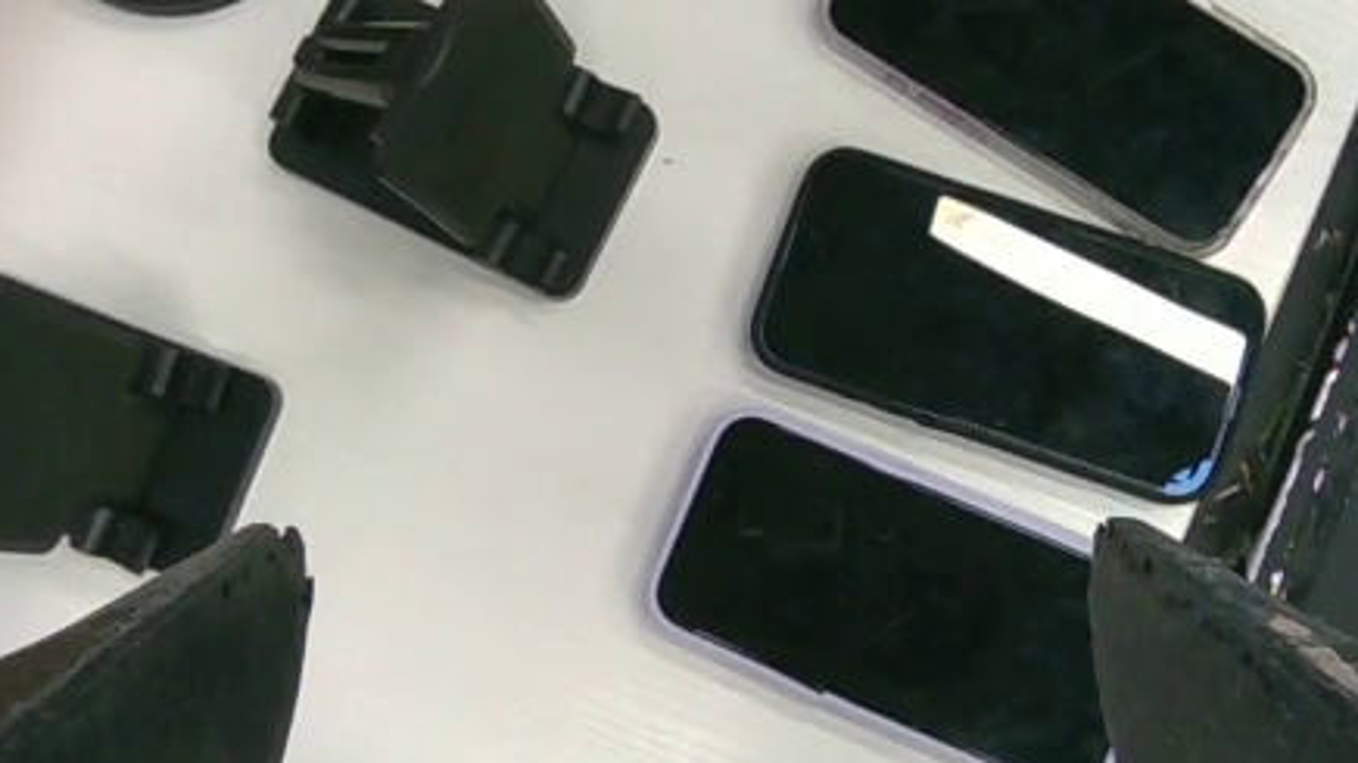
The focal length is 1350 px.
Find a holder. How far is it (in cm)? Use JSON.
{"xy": [443, 116], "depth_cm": 35.4}
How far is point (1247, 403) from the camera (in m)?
0.422
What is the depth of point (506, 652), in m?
0.425
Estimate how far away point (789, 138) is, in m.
0.438
